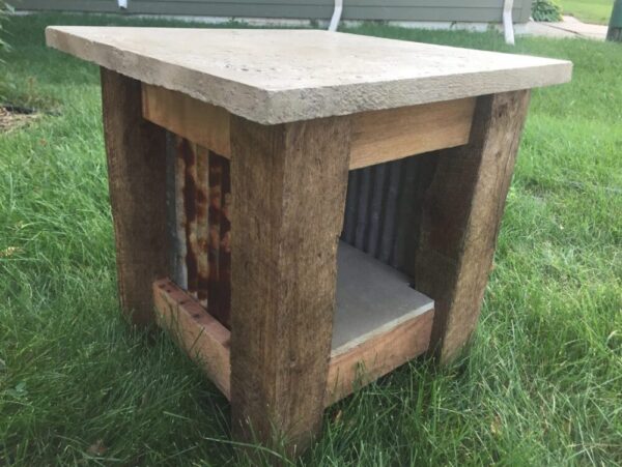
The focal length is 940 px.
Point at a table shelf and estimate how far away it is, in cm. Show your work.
Location: (357, 325)
Opposite edges: (164, 327), (431, 319)
Size in pixels = sqrt((431 - 164)^2 + (327 - 319)^2) = 267 px
True size ≈ 49.8 cm
Distance = focal length * true size / size in pixels = 940 * 49.8 / 267 = 175.3 cm
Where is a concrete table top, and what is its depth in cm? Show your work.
Location: (303, 67)
Opposite edges: (50, 42), (568, 80)
Size in pixels = sqrt((568 - 50)^2 + (80 - 42)^2) = 519 px
True size ≈ 79.6 cm
Distance = focal length * true size / size in pixels = 940 * 79.6 / 519 = 144.2 cm
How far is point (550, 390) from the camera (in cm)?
184.4
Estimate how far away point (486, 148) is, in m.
1.635
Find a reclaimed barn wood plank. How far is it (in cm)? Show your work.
Location: (284, 272)
Opposite edges: (269, 443), (293, 123)
Size in pixels = sqrt((293 - 269)^2 + (443 - 123)^2) = 321 px
True size ≈ 48.6 cm
Distance = focal length * true size / size in pixels = 940 * 48.6 / 321 = 142.3 cm
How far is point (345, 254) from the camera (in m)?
2.016
